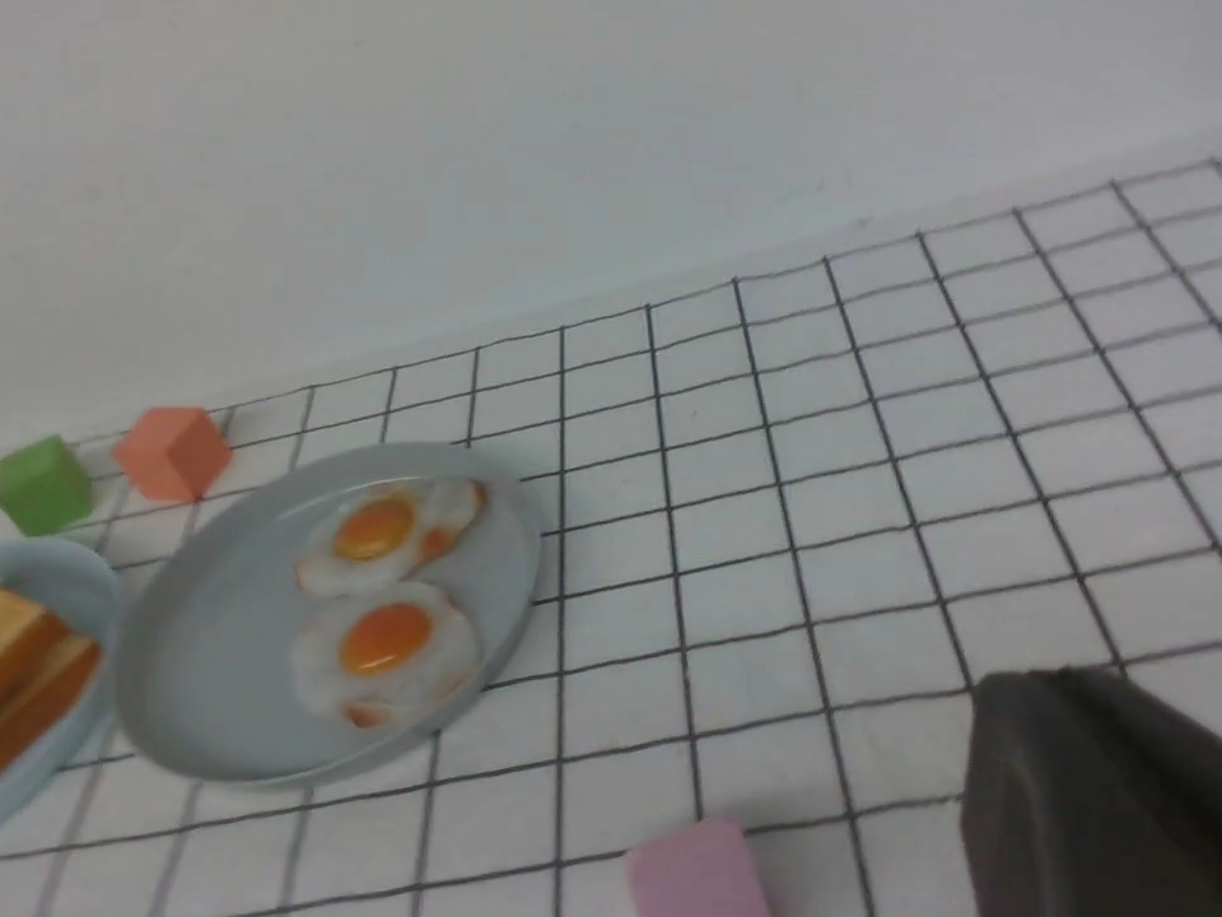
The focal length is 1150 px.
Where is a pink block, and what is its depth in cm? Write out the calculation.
Location: (169, 454)
Opposite edges: (138, 489), (209, 418)
Size in the image = √((209 − 138)² + (489 − 418)²) = 100 px
Physical size ≈ 5.2 cm
Distance = focal length × physical size ÷ size in the image = 1150 × 5.2 ÷ 100 = 59.8 cm
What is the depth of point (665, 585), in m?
0.467
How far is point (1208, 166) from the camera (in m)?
0.578
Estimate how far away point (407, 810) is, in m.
0.415
